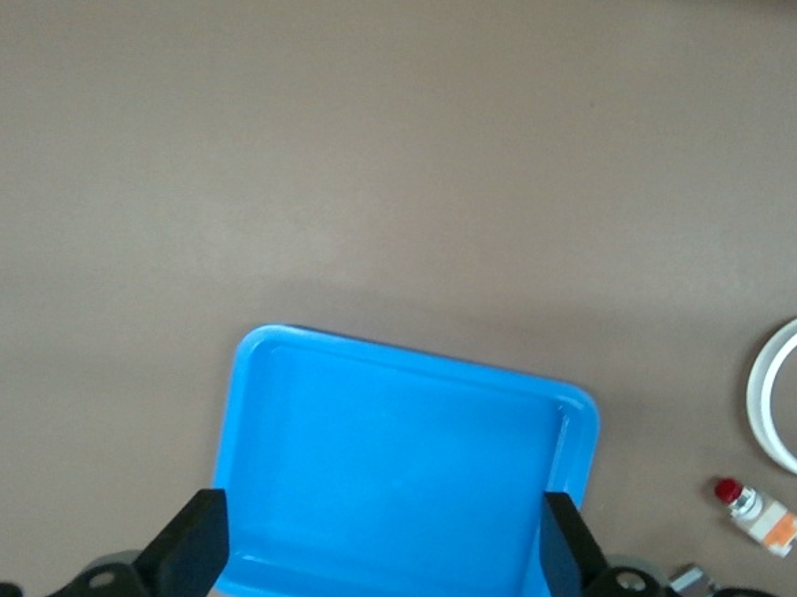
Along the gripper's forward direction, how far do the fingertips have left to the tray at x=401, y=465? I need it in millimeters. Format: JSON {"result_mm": 339}
